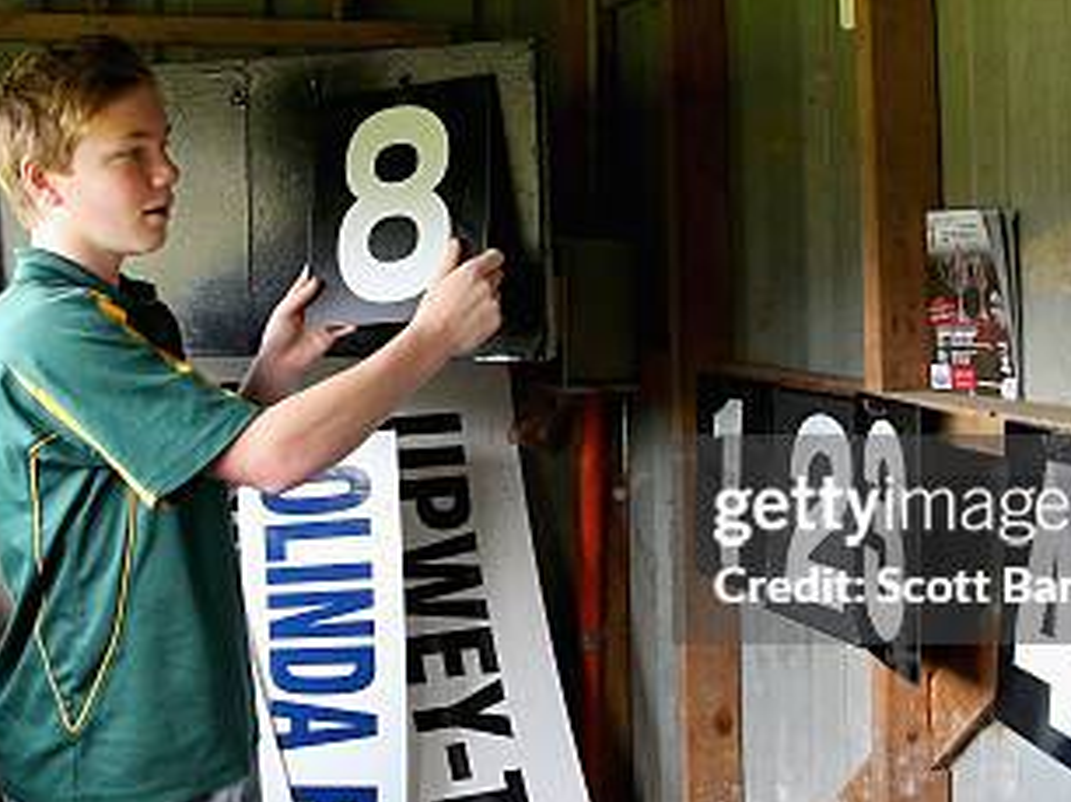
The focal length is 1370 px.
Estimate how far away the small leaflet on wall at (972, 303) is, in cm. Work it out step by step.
Edges: (971, 207), (973, 394)
Actual span ≈ 28.0 cm
Span in pixels = √((973 − 971)² + (394 − 207)²) = 187 px
Depth = focal length × actual span / span in pixels = 1370 × 28.0 / 187 = 205.1 cm
